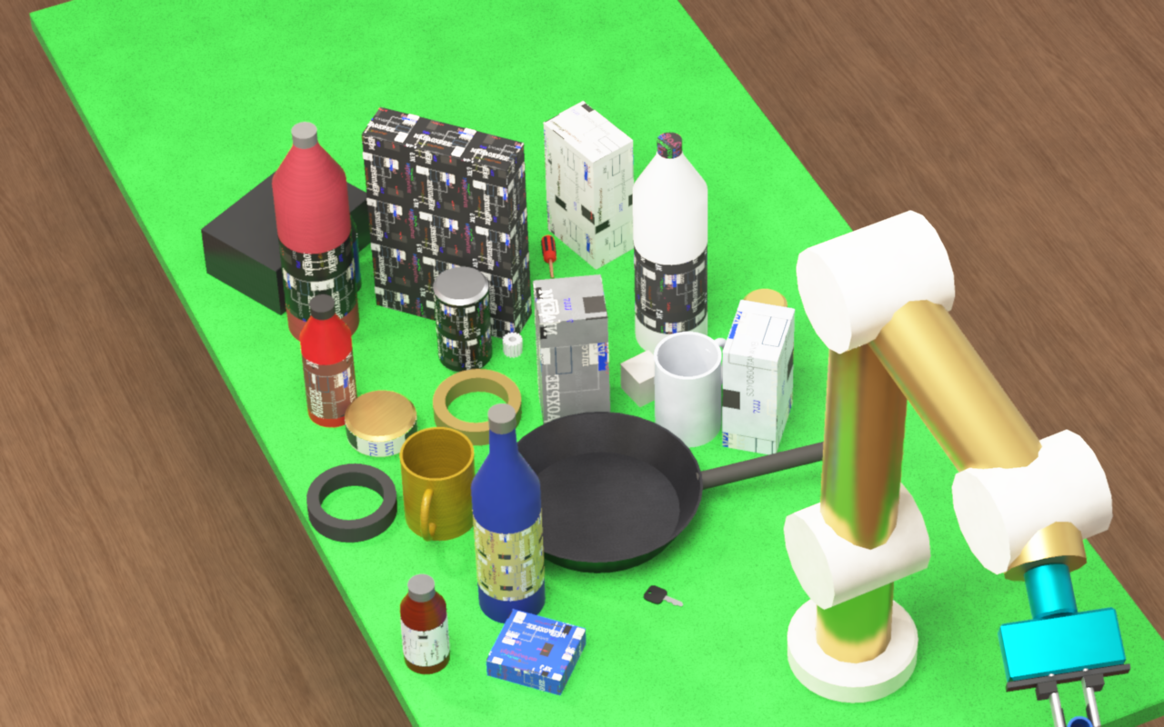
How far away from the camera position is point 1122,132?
5.89 meters

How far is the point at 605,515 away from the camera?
417.7 cm

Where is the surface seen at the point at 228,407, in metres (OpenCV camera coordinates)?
(-0.538, 0.067, 5.490)

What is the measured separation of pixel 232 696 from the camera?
5079mm

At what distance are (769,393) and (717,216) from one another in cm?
43.4

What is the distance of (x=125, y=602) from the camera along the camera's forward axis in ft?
17.10

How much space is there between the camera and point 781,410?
422.9cm

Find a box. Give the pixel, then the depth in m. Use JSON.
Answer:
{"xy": [757, 377], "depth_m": 4.160}

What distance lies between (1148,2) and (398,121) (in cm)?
223.6

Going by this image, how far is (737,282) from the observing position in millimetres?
4458

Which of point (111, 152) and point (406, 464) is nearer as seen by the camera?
point (406, 464)

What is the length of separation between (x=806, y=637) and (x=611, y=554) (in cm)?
26.8

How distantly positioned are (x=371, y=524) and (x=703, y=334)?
450 millimetres

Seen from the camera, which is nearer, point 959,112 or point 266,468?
point 266,468

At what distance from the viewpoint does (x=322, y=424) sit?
169.07 inches

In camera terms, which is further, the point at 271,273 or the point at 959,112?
the point at 959,112

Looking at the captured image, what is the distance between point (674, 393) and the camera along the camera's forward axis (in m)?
4.20

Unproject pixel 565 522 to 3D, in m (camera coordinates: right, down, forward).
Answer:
(-0.019, 0.185, 4.170)
